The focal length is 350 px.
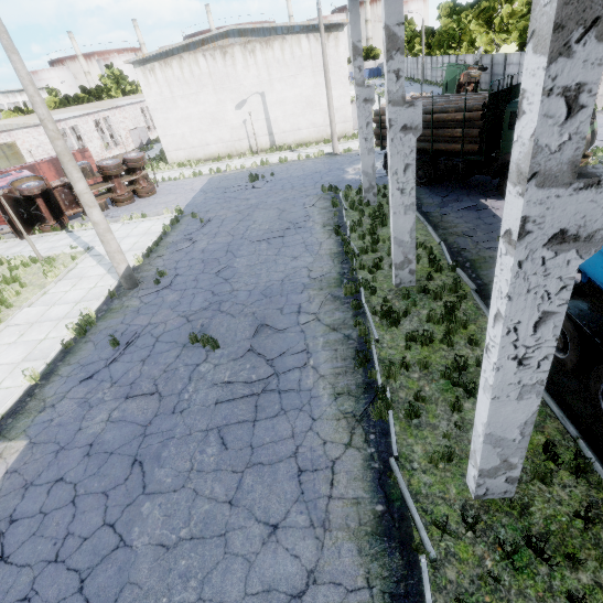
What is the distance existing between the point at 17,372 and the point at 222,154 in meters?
25.2

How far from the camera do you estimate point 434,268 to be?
10499mm

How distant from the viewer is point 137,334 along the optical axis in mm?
10740

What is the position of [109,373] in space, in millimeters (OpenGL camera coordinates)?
(-4975, -1836, -9512)

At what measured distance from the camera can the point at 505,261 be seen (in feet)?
10.6

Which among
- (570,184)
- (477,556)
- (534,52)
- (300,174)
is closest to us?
(534,52)

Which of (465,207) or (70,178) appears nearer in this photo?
(70,178)

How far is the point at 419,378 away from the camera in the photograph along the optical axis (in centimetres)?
750

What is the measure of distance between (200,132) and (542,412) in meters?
31.3

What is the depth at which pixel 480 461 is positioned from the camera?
4.86m

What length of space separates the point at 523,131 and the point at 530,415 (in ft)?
11.1

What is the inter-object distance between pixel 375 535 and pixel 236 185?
20.9 metres

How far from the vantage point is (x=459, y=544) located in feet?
16.5

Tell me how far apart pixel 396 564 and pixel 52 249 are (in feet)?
66.5

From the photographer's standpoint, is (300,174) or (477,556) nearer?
(477,556)

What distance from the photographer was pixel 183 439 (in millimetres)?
7379

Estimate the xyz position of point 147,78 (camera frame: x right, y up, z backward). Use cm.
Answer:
(-1211, 1759, -2751)

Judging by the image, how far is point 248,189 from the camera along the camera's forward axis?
2159 centimetres

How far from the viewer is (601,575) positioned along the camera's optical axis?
4.47 meters

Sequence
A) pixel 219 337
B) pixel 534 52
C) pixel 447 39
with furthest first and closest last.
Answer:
pixel 447 39 > pixel 219 337 > pixel 534 52

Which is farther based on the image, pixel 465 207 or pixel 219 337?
pixel 465 207

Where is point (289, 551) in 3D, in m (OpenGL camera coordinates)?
(-0.17, -3.67, -5.40)

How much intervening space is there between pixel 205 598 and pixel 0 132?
40801mm
